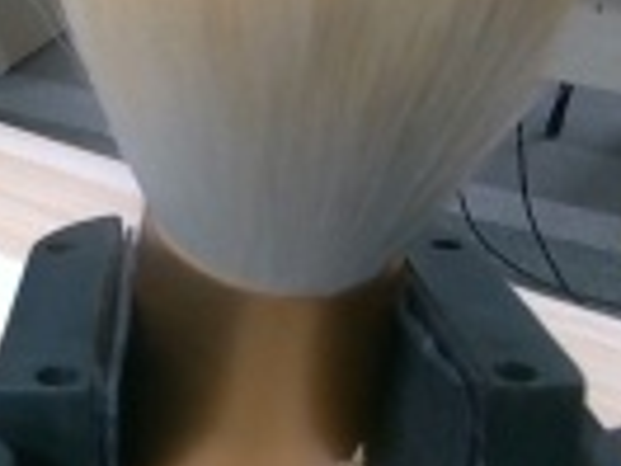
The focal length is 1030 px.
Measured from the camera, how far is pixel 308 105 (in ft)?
0.23

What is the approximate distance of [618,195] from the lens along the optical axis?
65.62 inches

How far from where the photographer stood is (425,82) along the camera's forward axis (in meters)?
0.07

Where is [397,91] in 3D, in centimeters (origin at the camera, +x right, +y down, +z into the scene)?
(0.6, -1.0, 7.1)

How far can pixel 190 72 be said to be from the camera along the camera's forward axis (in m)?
0.07

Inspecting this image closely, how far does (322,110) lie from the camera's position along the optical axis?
0.07m

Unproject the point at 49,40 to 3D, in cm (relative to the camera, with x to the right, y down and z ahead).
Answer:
(-51.8, -38.1, 196.7)

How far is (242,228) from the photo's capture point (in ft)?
0.26

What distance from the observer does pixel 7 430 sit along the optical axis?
73mm

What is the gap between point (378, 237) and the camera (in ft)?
0.27

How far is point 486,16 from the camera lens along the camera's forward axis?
0.228 feet

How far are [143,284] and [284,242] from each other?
1.7 centimetres

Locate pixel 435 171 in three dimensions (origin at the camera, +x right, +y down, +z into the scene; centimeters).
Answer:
(0.9, -0.5, 7.9)
